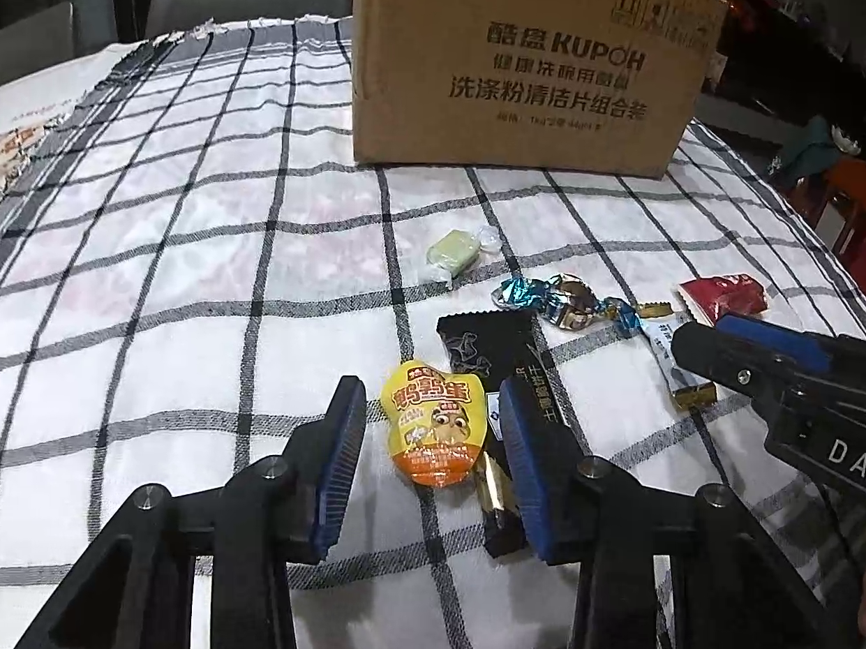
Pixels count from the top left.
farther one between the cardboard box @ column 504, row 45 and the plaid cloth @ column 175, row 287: the cardboard box
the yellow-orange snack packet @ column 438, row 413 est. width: 32 mm
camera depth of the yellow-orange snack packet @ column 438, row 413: 130 mm
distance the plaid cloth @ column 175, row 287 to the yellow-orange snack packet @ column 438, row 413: 133 mm
